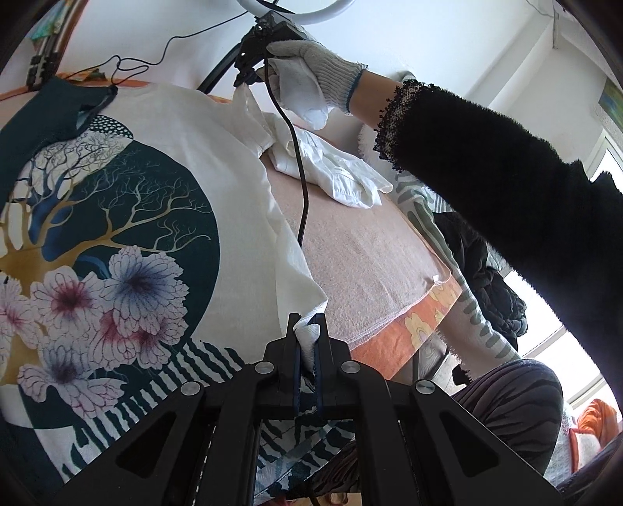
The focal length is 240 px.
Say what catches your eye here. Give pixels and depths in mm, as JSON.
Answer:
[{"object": "printed T-shirt", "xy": [163, 202], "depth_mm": 159}]

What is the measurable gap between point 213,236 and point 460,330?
0.642 metres

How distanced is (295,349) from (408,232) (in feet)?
1.591

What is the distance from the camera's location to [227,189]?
0.220 m

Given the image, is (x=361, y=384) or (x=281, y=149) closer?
(x=361, y=384)

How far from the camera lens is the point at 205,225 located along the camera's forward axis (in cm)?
17.0

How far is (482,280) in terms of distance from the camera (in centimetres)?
61.2

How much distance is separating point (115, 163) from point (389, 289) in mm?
320

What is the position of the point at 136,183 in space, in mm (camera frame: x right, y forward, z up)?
(-140, 151, 62)

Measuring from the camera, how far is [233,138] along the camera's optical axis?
0.293 meters

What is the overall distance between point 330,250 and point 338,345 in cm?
16.4

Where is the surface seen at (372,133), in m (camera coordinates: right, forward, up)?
(0.220, 0.713, 0.425)

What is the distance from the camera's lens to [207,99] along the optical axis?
352 mm

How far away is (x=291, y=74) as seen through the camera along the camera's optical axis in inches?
7.94

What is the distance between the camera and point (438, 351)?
0.978 meters

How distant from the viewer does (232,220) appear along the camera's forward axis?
0.195m

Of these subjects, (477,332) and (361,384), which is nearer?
(361,384)

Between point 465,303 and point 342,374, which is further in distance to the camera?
point 465,303
